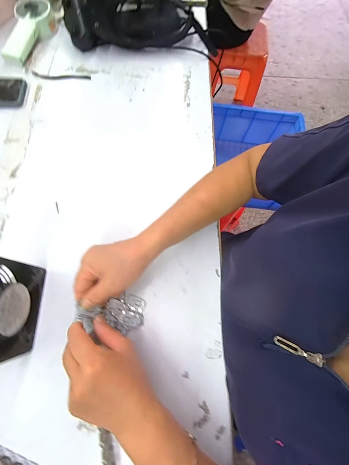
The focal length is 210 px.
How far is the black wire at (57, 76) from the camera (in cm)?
46.6
